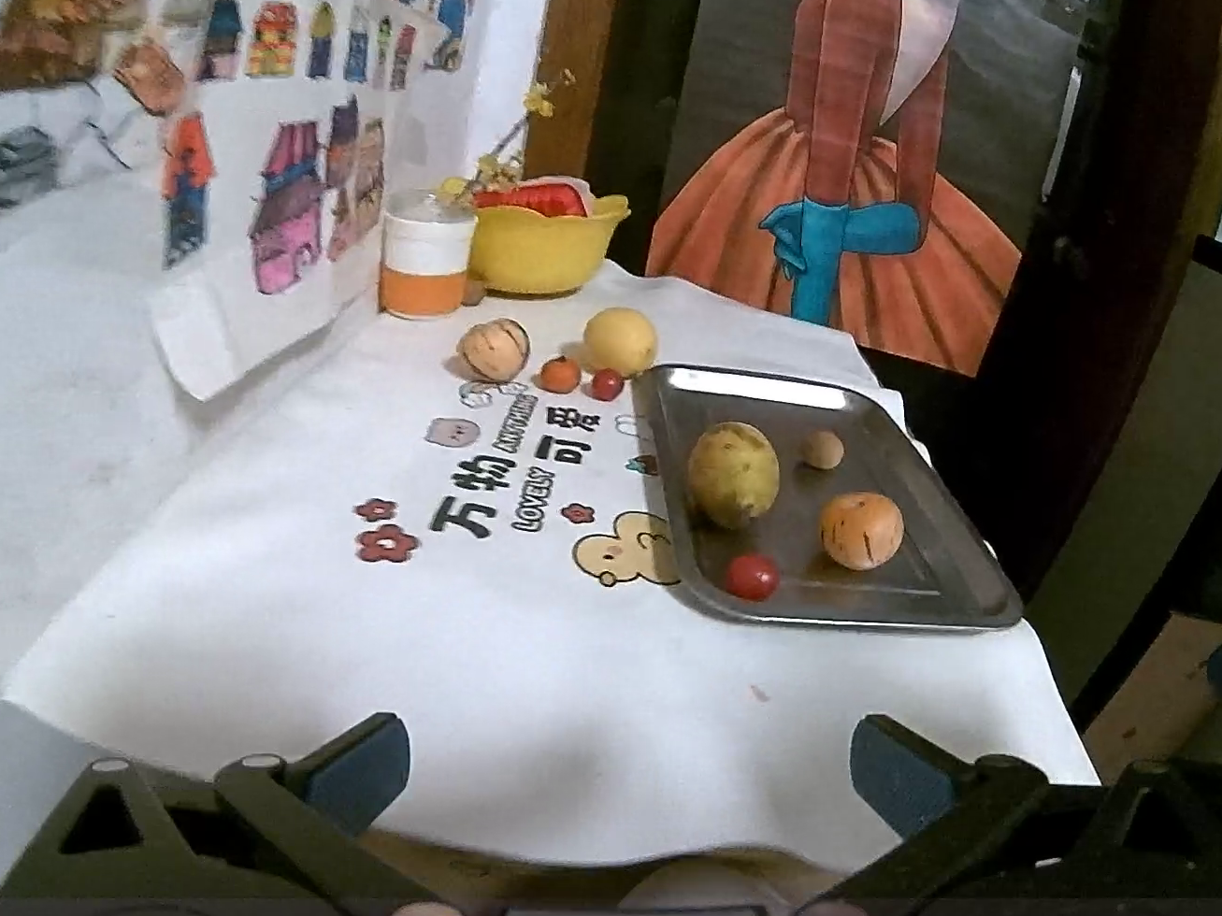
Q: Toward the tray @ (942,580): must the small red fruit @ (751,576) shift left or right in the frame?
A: Right
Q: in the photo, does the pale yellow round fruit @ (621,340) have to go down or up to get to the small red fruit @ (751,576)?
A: Down
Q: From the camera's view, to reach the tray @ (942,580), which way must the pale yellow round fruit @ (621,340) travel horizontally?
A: Right
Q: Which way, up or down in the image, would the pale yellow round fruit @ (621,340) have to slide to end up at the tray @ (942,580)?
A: Down
